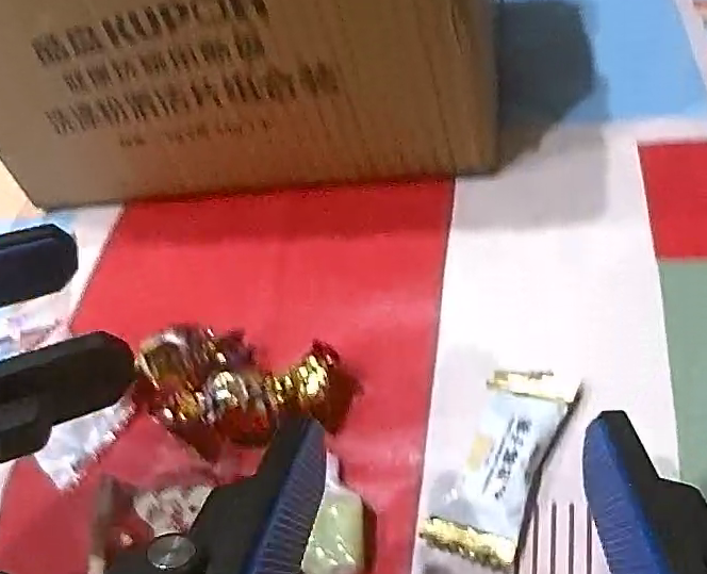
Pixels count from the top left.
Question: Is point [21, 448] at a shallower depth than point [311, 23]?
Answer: yep

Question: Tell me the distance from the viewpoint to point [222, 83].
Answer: 22.6 centimetres

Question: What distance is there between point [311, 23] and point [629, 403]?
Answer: 15.2 centimetres

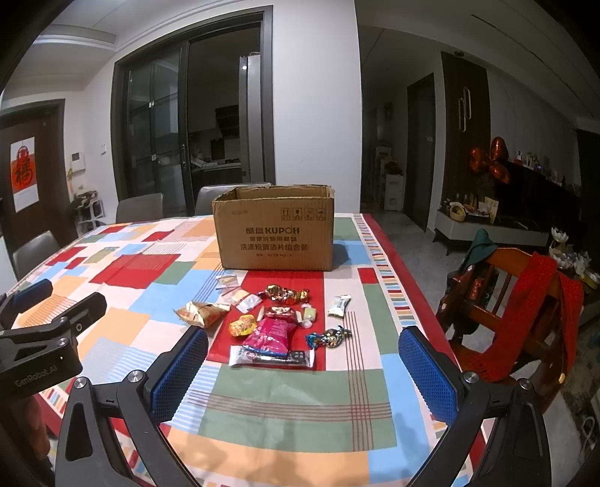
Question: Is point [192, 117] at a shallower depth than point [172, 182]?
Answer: nope

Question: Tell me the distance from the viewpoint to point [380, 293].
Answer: 39.8 centimetres

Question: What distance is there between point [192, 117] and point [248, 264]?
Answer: 402.9 centimetres

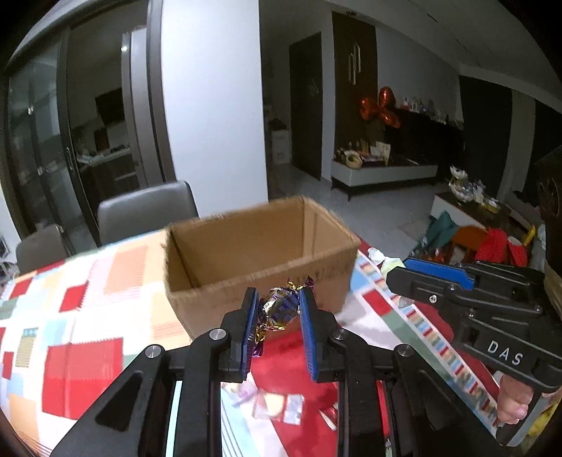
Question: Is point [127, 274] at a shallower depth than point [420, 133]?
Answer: yep

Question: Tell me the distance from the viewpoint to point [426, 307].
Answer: 32.7 centimetres

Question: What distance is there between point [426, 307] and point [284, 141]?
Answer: 346.5 centimetres

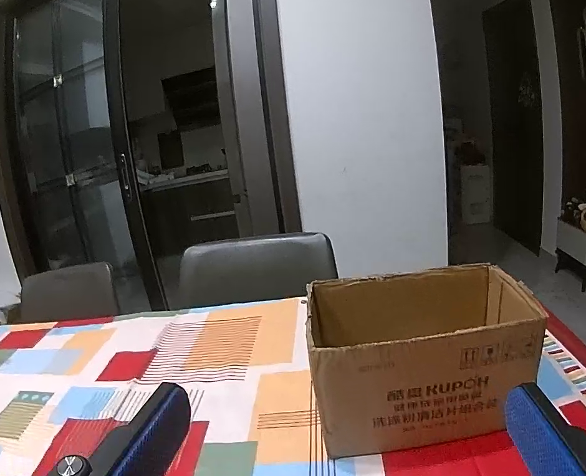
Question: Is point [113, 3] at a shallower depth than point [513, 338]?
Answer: nope

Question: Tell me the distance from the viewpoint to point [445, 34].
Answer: 319.7 centimetres

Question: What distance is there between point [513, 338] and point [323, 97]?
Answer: 126.5 centimetres

